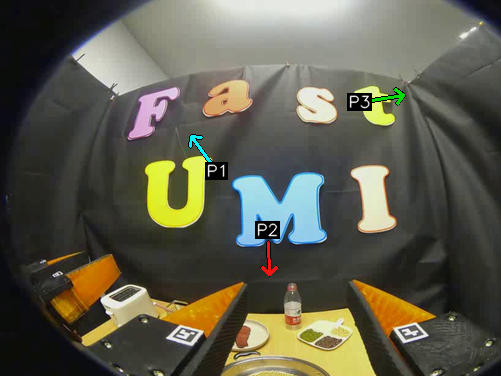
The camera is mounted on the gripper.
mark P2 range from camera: 691 mm
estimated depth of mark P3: 745 mm
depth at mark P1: 811 mm
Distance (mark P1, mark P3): 1146 mm
